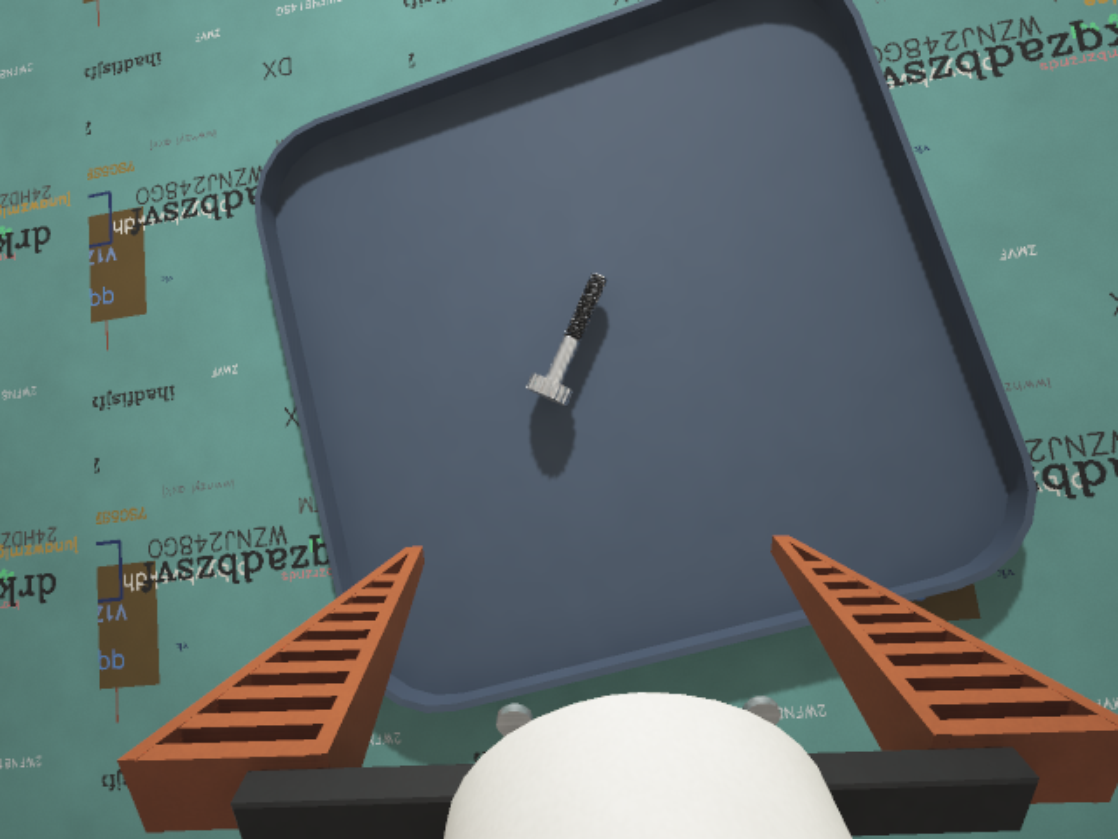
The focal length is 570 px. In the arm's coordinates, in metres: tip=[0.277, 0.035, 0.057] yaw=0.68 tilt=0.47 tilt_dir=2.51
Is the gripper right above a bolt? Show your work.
Bolt: at (568, 346)
Going straight down, the gripper lands at: (610, 521)
Gap right in the picture ≈ -0.015 m
Gap up in the picture ≈ 0.074 m
Picture right, in the arm's axes = (cos(yaw), sin(yaw)) = (cos(0.68), sin(0.68)) = (0.778, 0.629)
Picture up, in the arm's axes = (-sin(yaw), cos(yaw)) = (-0.629, 0.778)
Move = gap right · picture right + gap up · picture up = -0.015 · (0.778, 0.629) + 0.074 · (-0.629, 0.778) = (-0.058, 0.048) m
Goal = tip + move = (0.277, 0.035) + (-0.058, 0.048) = (0.219, 0.083) m
Distance to move = √((-0.058)² + 0.048²) = 0.075 m
Lined up (within 0.02 m)? 0.075 ≥ 0.02, so no
